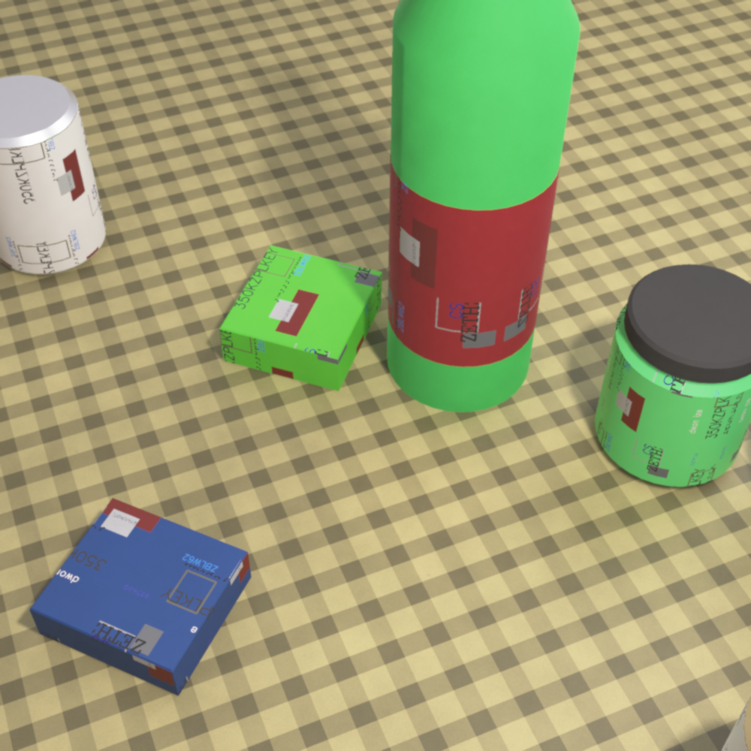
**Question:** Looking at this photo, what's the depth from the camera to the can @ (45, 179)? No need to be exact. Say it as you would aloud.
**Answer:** seventy-one centimetres

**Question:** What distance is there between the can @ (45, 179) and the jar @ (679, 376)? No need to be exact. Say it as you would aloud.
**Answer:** forty centimetres

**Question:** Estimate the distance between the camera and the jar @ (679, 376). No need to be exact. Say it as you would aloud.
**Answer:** fifty-eight centimetres

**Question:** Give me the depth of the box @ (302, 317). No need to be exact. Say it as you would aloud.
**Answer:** seventy centimetres

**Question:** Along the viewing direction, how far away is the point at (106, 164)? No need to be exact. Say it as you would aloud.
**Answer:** eighty-four centimetres

